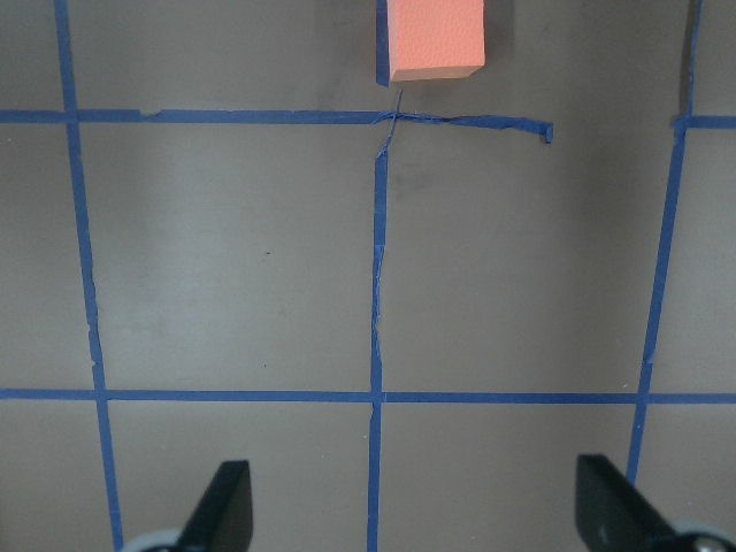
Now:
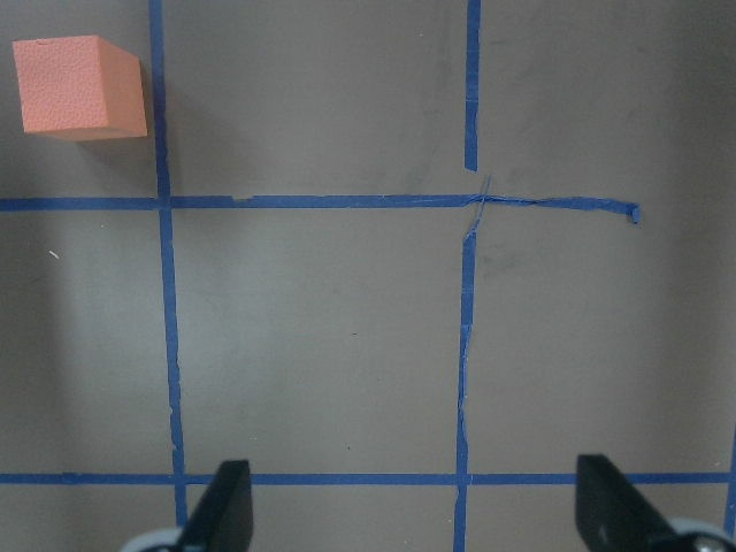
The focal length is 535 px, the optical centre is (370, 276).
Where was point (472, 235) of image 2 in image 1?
[383, 153]
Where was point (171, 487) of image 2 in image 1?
[93, 402]
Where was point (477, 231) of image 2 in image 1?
[389, 149]
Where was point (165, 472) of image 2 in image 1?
[85, 387]
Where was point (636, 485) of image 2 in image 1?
[546, 405]
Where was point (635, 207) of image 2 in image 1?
[548, 126]
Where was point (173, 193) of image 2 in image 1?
[79, 106]
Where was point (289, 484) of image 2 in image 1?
[208, 401]
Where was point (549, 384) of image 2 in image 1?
[461, 305]
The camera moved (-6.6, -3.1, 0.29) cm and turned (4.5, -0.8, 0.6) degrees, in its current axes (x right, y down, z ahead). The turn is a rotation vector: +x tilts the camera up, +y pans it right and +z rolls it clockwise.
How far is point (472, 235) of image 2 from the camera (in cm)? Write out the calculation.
Match in image 1: (383, 153)
Lens distortion: small
Without the rotation = (383, 153) rotated by (-4.5, 0.8, -0.6) degrees = (389, 196)
Parallax in x = 389 - 472 = -83 px
Pixels from centre = 389 - 370 = 19 px
Depth = (focal length * move right - pixels from centre * move ahead) / parallax = (535 * (-6.6) - 19 * 0.29) / (-83) = (-3531 - 5.51) / (-83) = -3536.51 / (-83) = 42.6 cm
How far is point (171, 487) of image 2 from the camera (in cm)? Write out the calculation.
Match in image 1: (93, 402)
Lens distortion: small
Without the rotation = (93, 402) rotated by (-4.5, 0.8, -0.6) degrees = (98, 449)
Parallax in x = 98 - 171 = -73 px
Pixels from centre = 98 - 370 = -272 px
Depth = (focal length * move right - pixels from centre * move ahead) / parallax = (535 * (-6.6) - (-272) * 0.29) / (-73) = (-3531 - (-78.88)) / (-73) = -3452.12 / (-73) = 47.3 cm
